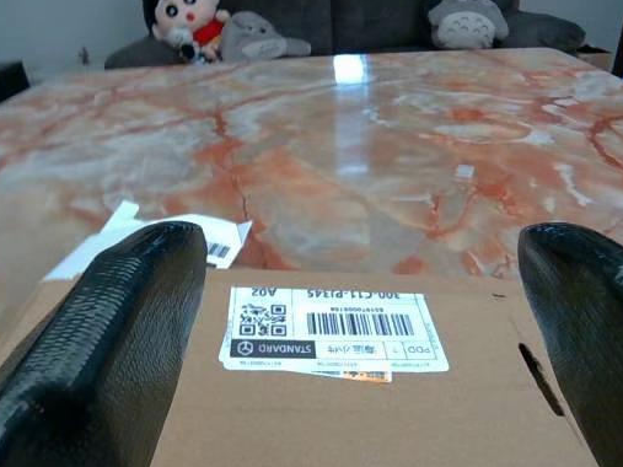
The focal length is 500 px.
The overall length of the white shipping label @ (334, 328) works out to 10 centimeters.
